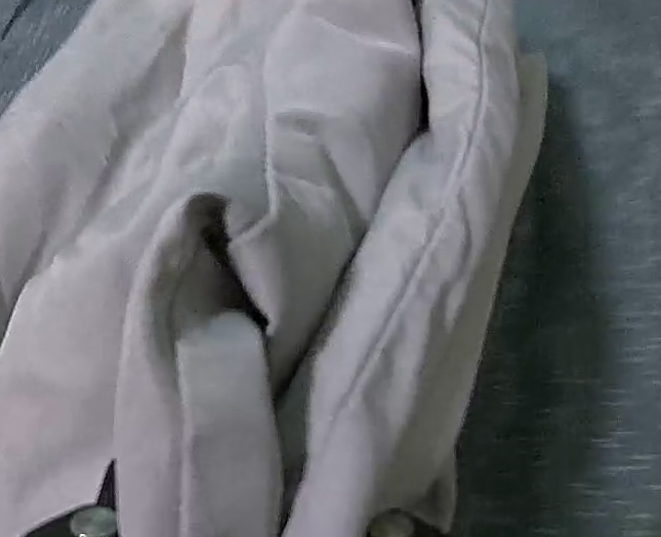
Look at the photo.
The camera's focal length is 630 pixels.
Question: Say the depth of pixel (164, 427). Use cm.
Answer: 8.6

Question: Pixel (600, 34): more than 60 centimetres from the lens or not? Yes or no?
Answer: no

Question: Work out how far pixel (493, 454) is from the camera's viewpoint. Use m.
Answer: 0.211

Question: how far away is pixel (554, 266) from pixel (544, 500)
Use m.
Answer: 0.091

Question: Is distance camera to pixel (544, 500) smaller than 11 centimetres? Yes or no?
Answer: no

